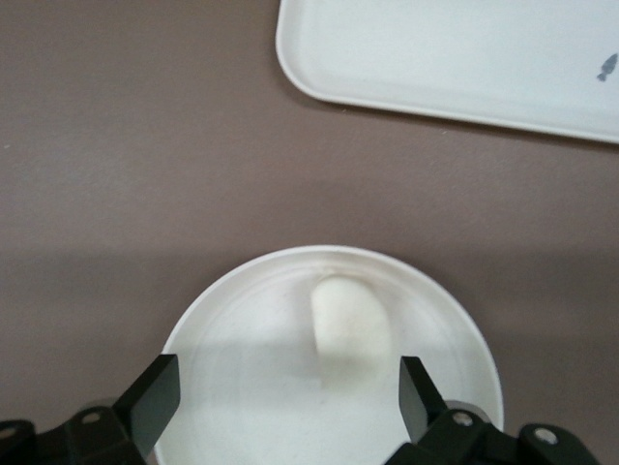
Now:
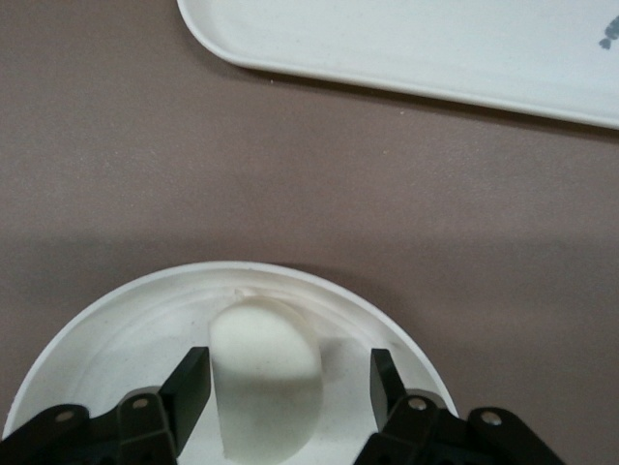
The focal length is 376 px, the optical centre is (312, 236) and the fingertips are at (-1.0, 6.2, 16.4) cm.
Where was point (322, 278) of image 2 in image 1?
[392, 257]
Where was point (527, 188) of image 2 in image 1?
[542, 189]
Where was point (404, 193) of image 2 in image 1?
[446, 194]
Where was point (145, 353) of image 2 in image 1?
[249, 318]
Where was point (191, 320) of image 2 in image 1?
[285, 292]
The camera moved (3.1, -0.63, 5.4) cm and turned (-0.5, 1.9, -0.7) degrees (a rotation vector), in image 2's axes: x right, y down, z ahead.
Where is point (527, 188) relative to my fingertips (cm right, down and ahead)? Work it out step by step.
Match in image 1: (542, 189)
Lens distortion: small
With the camera's turn undone = (542, 189) rotated by (0.5, -1.9, 0.7) degrees = (526, 189)
Shift in x = 526 - 527 = -1 px, too small to triangulate
Estimated depth ≈ 17.2 cm
Right of the camera = (x - centre x) × depth / focal length = (527 - 312) × 17.2 / 376 = 9.8 cm
Down from the camera = (y - centre y) × depth / focal length = (188 - 236) × 17.2 / 376 = -2.2 cm
Offset = (right, down, depth) - fingertips = (9.8, -2.2, 17.2) - (-1.0, 6.2, 16.4) = (10.8, -8.4, 0.8) cm
Would the fingertips close on that exact spot? no
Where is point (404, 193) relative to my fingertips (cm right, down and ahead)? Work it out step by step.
Match in image 1: (446, 194)
Lens distortion: small
With the camera's turn undone = (446, 194) rotated by (0.5, -1.9, 0.7) degrees = (433, 193)
Shift in x = 433 - 404 = 29 px
Pixels from centre = 433 - 312 = 121 px
Depth = (focal length × move right - pixels from centre × move ahead) / shift = (376 × 3.1 - 121 × 5.4) / 29 = (1165.6 - 653.4) / 29 = 512.2 / 29 = 17.7 cm
Right of the camera = (x - centre x) × depth / focal length = (404 - 312) × 17.7 / 376 = 4.3 cm
Down from the camera = (y - centre y) × depth / focal length = (193 - 236) × 17.7 / 376 = -2.0 cm
Offset = (right, down, depth) - fingertips = (4.3, -2.0, 17.7) - (-1.0, 6.2, 16.4) = (5.3, -8.2, 1.3) cm
Would the fingertips close on that exact spot? no
